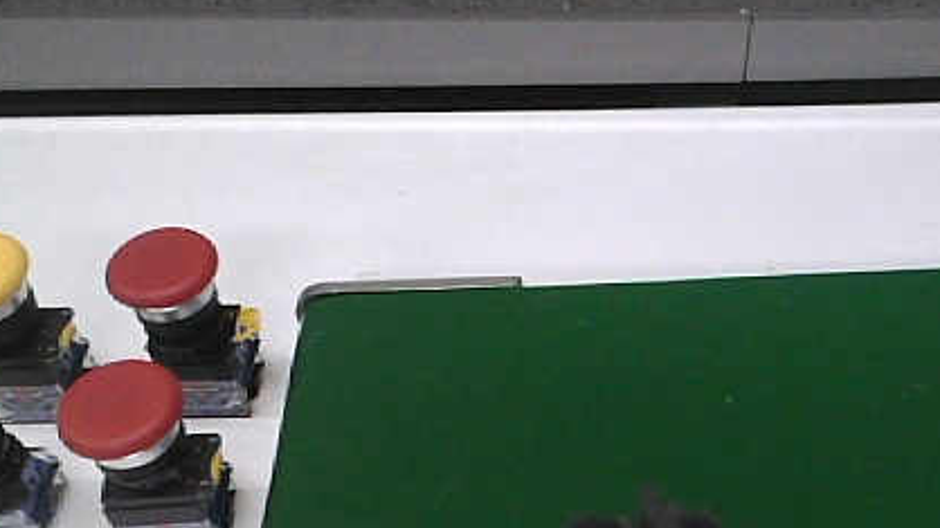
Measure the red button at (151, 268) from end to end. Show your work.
Real size: about 3.7 cm
Edge pixels: (109, 268), (217, 268)
Size in the image = 217 - 109 = 108 px
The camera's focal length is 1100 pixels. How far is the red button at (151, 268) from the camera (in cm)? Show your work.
Depth = focal length * real size / size in the image = 1100 * 3.7 / 108 = 37.7 cm
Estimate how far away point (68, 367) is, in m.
0.427
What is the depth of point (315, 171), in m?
0.537
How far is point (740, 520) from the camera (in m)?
0.335
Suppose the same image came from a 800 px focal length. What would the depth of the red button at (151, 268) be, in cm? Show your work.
Depth = focal length * real size / size in the image = 800 * 3.7 / 108 = 27.4 cm
